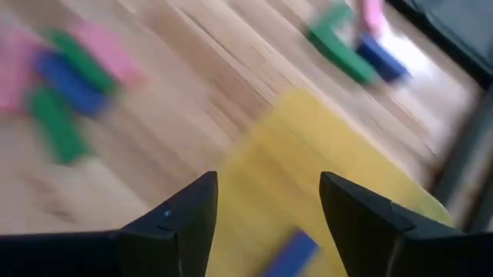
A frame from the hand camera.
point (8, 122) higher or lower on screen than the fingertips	higher
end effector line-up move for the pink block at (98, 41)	left by 6 in and up by 2 in
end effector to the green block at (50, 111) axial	5 in
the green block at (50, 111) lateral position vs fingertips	left by 8 in
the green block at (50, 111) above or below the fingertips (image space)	above
